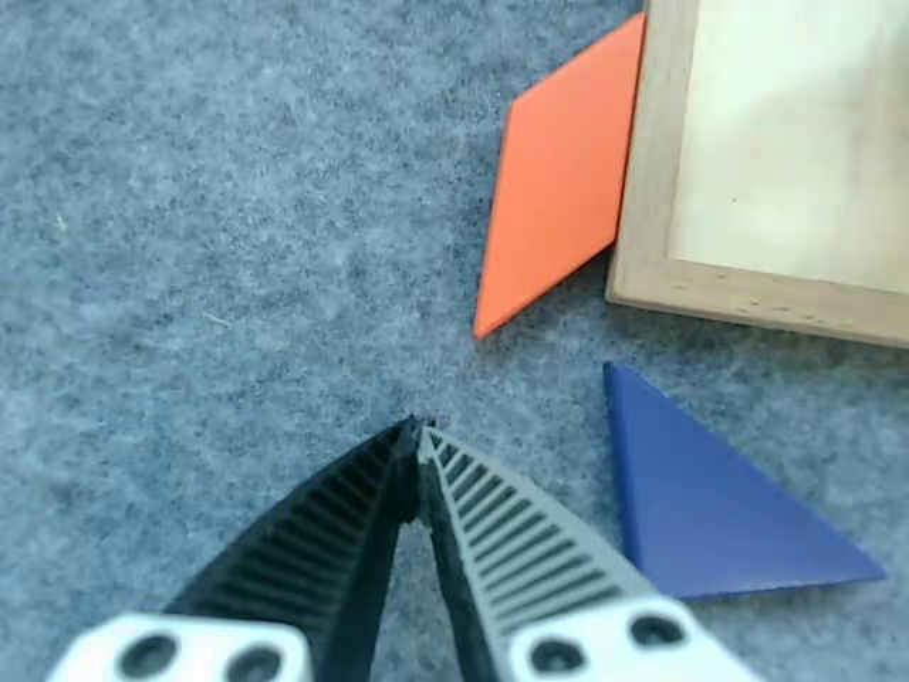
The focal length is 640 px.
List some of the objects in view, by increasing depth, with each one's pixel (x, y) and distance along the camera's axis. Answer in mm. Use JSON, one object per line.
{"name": "blue triangle block", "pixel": [699, 519], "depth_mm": 120}
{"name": "orange parallelogram block", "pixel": [557, 198], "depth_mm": 125}
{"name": "wooden tray", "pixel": [767, 181], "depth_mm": 131}

